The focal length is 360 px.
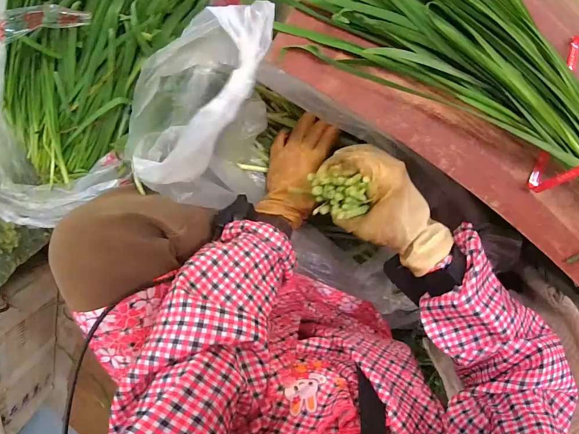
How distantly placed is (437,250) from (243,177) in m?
0.29

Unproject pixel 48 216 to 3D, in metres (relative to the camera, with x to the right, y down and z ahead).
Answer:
(-0.355, -0.003, 0.443)

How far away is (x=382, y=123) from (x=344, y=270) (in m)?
0.32

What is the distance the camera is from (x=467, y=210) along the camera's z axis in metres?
0.44

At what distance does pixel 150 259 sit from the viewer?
0.35 metres

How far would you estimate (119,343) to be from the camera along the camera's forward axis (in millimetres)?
312

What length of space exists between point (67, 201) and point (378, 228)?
0.42 meters

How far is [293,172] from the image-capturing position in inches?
19.97

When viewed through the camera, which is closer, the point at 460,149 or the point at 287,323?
the point at 460,149

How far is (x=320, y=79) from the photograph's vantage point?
0.33m

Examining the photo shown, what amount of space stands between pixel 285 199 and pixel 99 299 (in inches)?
10.74

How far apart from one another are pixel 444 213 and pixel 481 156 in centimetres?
14.9

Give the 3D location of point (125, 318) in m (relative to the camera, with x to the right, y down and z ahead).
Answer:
(-0.158, 0.097, 0.309)

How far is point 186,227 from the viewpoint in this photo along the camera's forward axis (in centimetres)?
40.8

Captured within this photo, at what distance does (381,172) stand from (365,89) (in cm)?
8.4

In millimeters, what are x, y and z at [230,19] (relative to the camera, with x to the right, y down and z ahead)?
(-35, -121, 192)

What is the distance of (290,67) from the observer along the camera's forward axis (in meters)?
0.33

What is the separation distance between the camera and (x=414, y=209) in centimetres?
34.6

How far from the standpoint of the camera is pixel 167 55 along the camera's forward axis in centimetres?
25.5

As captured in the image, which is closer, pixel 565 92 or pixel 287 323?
pixel 565 92
